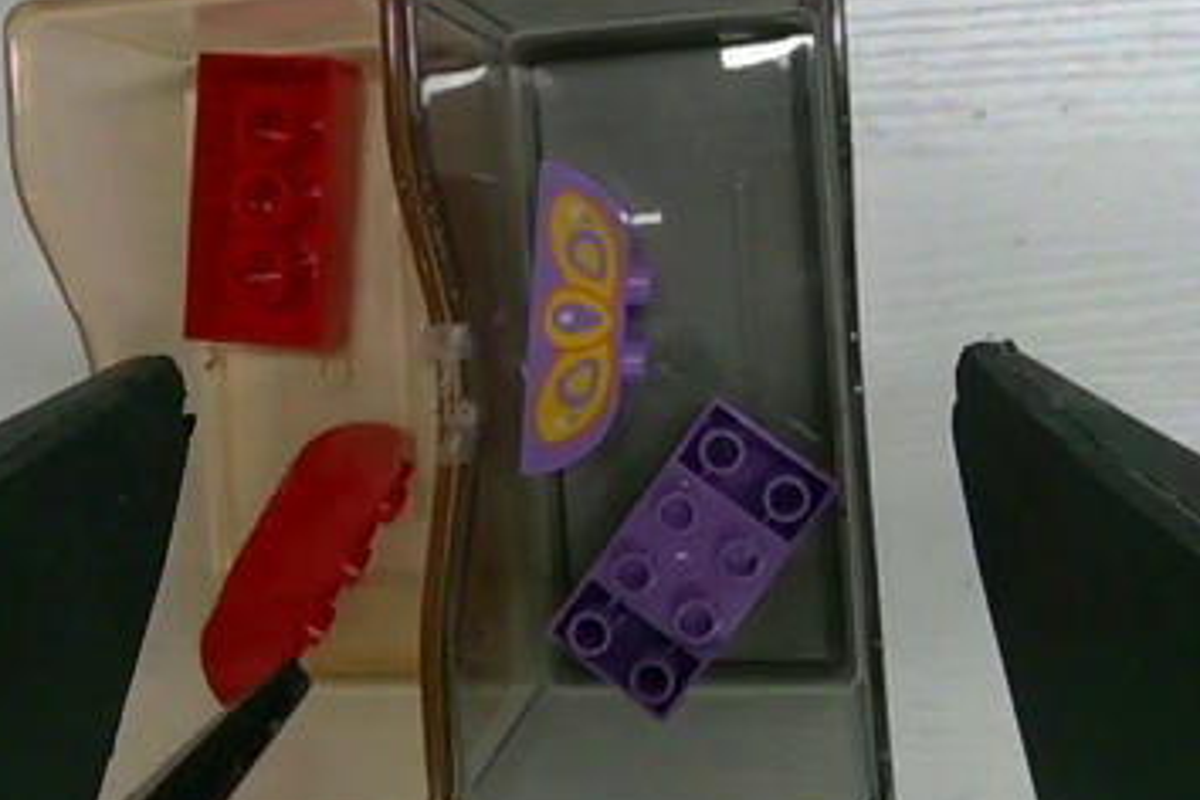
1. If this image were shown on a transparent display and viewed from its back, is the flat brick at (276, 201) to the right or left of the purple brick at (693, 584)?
Right
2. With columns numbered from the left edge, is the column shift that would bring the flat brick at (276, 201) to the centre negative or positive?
Positive
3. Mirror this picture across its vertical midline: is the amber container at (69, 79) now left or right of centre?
Right
